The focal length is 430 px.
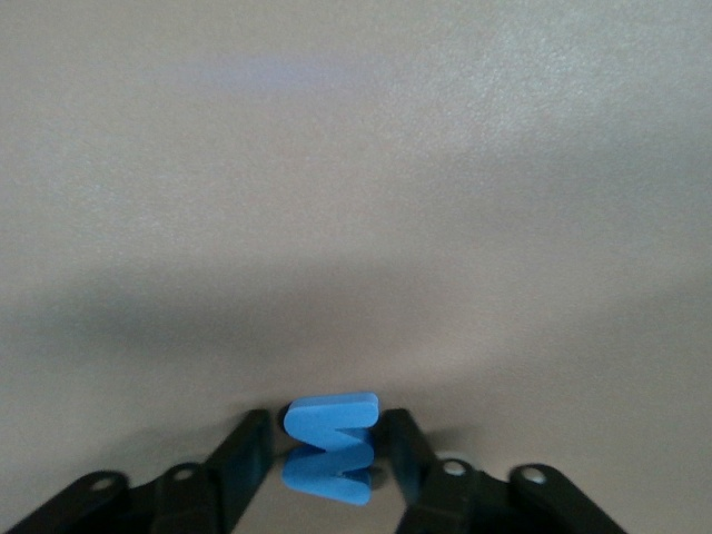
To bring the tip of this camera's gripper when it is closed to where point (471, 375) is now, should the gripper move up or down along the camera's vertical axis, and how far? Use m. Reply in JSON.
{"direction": "up", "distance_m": 0.023}

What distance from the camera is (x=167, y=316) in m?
0.148

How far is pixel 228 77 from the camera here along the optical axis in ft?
0.445

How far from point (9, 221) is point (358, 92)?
124 millimetres

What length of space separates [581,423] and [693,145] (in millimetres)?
99

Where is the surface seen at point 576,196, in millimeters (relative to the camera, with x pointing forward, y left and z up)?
(139, -71, 23)

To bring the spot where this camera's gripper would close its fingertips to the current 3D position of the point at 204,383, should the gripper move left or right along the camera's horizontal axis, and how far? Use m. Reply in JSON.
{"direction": "left", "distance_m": 0.044}

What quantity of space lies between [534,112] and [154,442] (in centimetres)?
17.3

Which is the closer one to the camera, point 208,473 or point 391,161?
point 208,473

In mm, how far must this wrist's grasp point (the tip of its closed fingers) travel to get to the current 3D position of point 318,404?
23

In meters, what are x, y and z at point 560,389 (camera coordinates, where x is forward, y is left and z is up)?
(0.149, -0.070, -0.042)

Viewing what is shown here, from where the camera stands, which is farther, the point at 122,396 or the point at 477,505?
the point at 122,396

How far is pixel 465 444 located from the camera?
0.502 ft

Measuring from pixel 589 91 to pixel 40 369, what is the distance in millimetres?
208

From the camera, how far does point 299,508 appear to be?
159mm

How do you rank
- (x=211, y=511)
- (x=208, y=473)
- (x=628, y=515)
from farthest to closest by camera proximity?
(x=628, y=515), (x=208, y=473), (x=211, y=511)

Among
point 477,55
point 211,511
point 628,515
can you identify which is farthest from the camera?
point 628,515

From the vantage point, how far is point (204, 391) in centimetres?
15.2

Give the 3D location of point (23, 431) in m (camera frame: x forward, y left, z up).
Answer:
(0.155, 0.122, -0.059)

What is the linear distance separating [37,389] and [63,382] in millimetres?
10

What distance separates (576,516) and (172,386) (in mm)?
128

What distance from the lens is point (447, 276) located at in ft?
0.472

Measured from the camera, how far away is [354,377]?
0.150 m

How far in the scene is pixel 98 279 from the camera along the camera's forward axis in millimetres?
146

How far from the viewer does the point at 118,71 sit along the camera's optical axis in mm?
136

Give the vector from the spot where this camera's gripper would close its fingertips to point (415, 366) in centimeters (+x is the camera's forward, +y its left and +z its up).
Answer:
(-1.5, -3.1, 2.6)

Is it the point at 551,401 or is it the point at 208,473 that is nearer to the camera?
the point at 208,473
